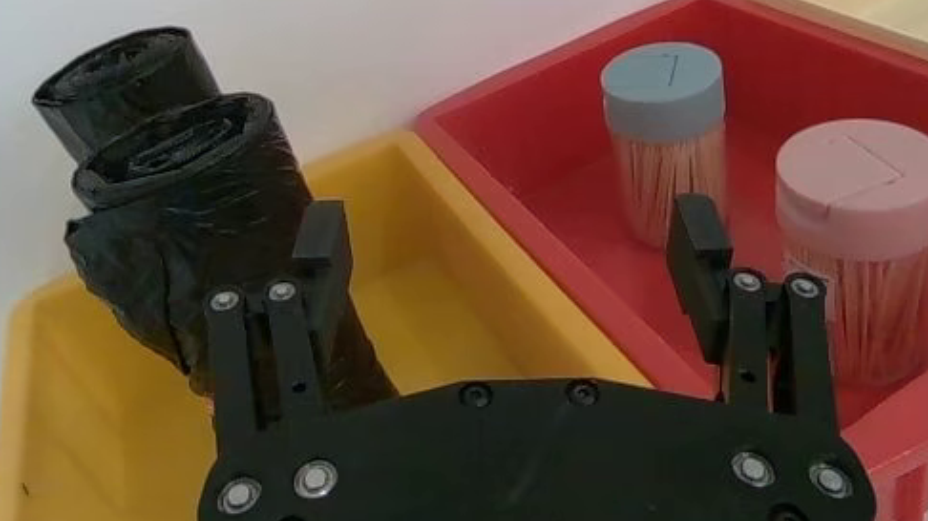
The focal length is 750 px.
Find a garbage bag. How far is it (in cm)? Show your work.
Position in the image: (149, 71)
Edge pixels: (48, 123), (197, 51)
Apparent size = sqrt((197 - 48)^2 + (123 - 51)^2) = 165 px
Physical size ≈ 4.8 cm
Distance from the camera = focal length * physical size / apparent size = 750 * 4.8 / 165 = 21.8 cm
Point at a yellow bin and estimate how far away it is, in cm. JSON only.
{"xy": [105, 447], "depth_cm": 30.4}
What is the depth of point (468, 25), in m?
0.36
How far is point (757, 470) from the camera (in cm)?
10.1
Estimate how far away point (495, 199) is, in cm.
29.8
